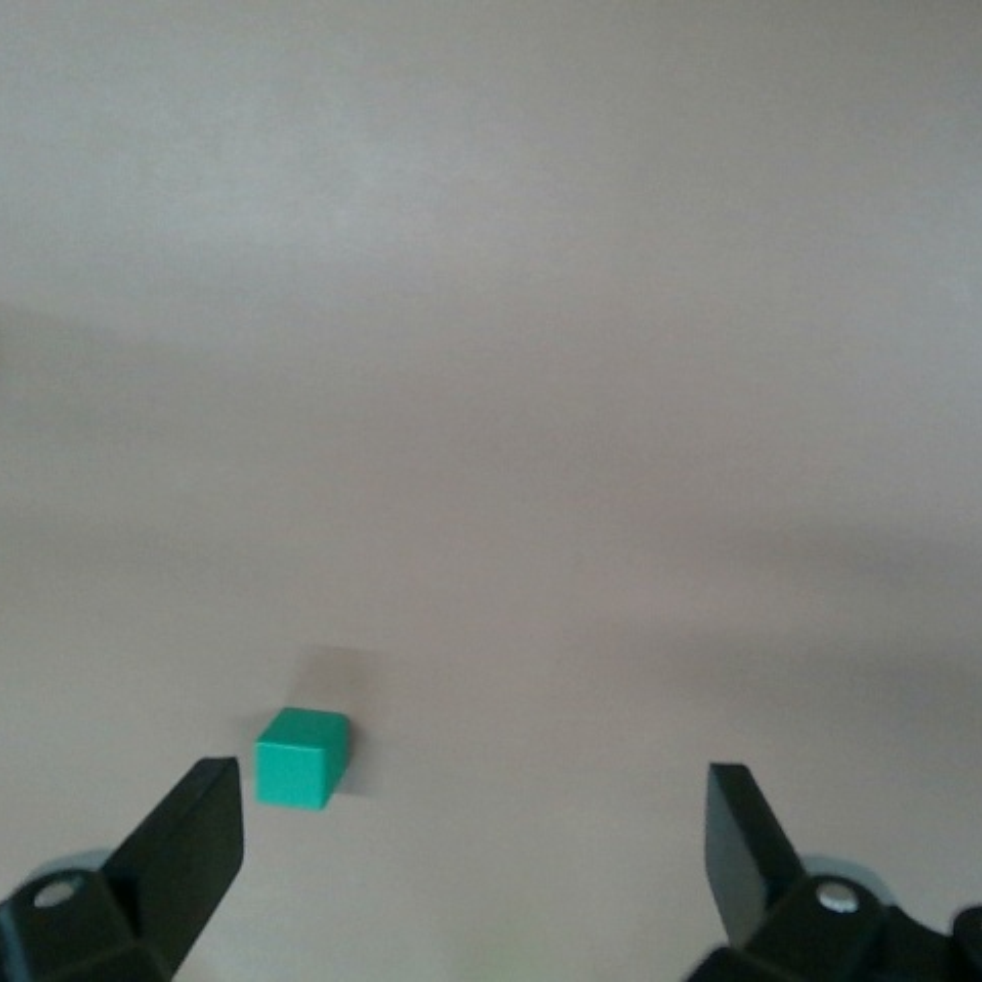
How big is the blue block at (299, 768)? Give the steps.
Actual size ≈ 6.7 cm
Edges: (295, 807), (307, 710)
Size in pixels = √((307 - 295)² + (807 - 710)²) = 98 px
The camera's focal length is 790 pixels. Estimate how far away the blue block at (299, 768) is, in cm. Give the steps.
Depth = focal length × actual size / size in pixels = 790 × 6.7 / 98 = 54.0 cm
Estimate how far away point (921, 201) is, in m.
0.47
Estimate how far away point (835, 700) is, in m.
0.55
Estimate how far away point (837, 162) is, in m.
0.47
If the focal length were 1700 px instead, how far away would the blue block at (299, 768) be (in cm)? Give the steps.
Depth = focal length × actual size / size in pixels = 1700 × 6.7 / 98 = 116.2 cm
